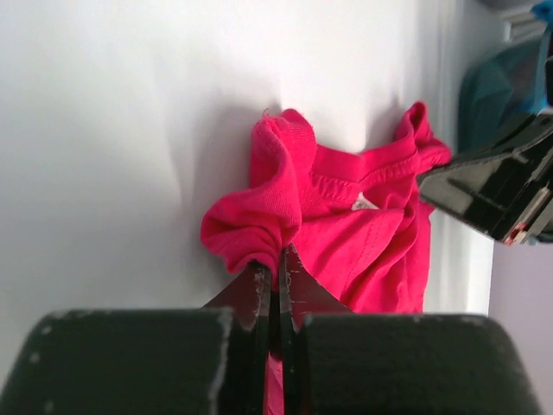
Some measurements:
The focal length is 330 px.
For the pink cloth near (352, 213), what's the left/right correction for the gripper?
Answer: right by 4.6 cm
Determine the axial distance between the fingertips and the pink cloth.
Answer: 3.9 cm
